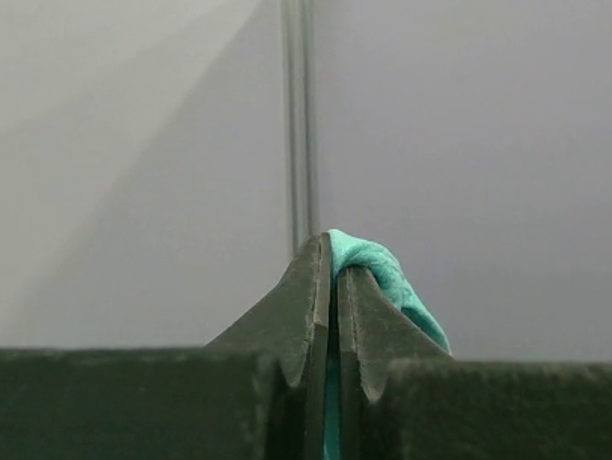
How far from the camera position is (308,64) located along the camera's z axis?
78.5cm

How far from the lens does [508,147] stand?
0.627 m

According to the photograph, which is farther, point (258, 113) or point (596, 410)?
point (258, 113)

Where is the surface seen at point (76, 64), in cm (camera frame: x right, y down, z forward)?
(-22.7, -16.4, 58.2)

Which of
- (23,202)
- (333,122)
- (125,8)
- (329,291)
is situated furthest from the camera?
(333,122)

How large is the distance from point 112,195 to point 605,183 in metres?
0.503

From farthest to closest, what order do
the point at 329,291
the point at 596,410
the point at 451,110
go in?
the point at 451,110, the point at 329,291, the point at 596,410

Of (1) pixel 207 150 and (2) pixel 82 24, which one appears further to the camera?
(1) pixel 207 150

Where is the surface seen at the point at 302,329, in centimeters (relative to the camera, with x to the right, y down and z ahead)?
(0.0, 1.5, 9.1)

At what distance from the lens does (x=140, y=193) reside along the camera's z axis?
64.4 centimetres

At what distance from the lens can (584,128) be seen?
576mm

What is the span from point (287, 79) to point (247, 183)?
15.6 cm

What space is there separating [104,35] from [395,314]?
590 millimetres

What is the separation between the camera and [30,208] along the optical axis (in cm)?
56.2

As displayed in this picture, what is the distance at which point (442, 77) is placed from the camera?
26.31 inches

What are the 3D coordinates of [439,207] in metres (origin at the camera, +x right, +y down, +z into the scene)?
(0.158, -0.027, 0.689)

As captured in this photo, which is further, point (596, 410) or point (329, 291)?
point (329, 291)

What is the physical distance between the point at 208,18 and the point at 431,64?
0.271 meters

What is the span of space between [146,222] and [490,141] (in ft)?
1.277

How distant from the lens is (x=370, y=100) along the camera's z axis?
2.404 feet

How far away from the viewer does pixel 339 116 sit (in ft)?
2.510

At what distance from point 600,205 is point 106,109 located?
514mm

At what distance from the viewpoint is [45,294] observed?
22.83 inches
